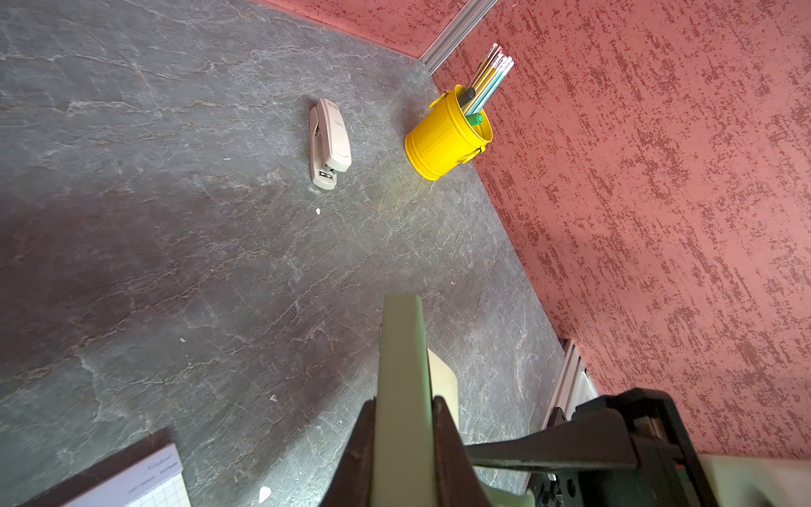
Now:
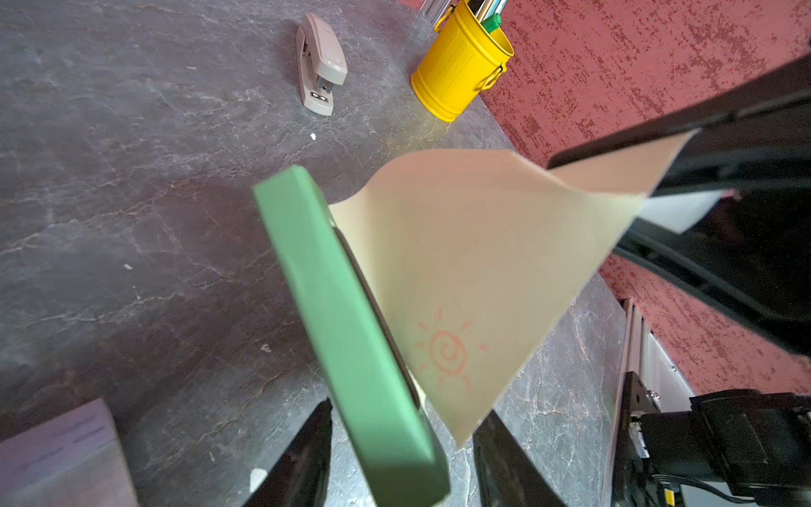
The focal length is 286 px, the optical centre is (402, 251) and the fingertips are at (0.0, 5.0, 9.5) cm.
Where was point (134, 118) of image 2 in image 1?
[185, 213]
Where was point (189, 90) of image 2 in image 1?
[225, 181]
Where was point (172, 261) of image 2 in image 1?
[211, 333]
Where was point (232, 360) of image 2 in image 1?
[250, 408]
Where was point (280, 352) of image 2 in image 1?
[283, 401]
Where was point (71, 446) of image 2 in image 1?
[158, 475]
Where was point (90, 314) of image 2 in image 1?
[159, 378]
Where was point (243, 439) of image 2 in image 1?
[256, 466]
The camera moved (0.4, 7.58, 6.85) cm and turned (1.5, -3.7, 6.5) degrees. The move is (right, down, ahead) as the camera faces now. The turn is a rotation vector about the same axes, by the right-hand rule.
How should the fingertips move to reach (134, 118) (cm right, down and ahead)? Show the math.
Same point in image 1: (185, 213)
Lens distortion: small
Corrected for the turn = (185, 213) rotated by (-1.5, 3.7, -6.5) degrees = (211, 245)
Shift in y = 245 − 118 = 127 px
Pixels from centre = 245 − 251 = -6 px
Depth = (focal length × move down − pixels from centre × move ahead) ÷ shift = (286 × 7.58 − (-6) × 6.85) ÷ 127 = (2167.88 − (-41.1)) ÷ 127 = 2208.98 ÷ 127 = 17.4 cm
Right of the camera ≈ -16.4 cm
Down from the camera ≈ -7.6 cm
From the fingertips = (right, down, depth) − fingertips = (-16.4, -7.6, 17.4) − (0.0, 5.0, 9.5) = (-16.4, -12.6, 7.9) cm
Would the fingertips close on that exact spot? no
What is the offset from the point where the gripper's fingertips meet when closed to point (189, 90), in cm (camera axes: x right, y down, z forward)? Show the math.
Same point in image 1: (225, 181)
Lens distortion: small
Corrected for the turn = (225, 181) rotated by (-1.5, 3.7, -6.5) degrees = (244, 210)
Shift in y = 210 − 90 = 120 px
Pixels from centre = 210 − 251 = -41 px
Depth = (focal length × move down − pixels from centre × move ahead) ÷ shift = (286 × 7.58 − (-41) × 6.85) ÷ 120 = (2167.88 − (-280.85)) ÷ 120 = 2448.73 ÷ 120 = 20.4 cm
Right of the camera ≈ -15.2 cm
Down from the camera ≈ -10.8 cm
From the fingertips = (right, down, depth) − fingertips = (-15.2, -10.8, 20.4) − (0.0, 5.0, 9.5) = (-15.2, -15.8, 10.9) cm
Would the fingertips close on that exact spot? no
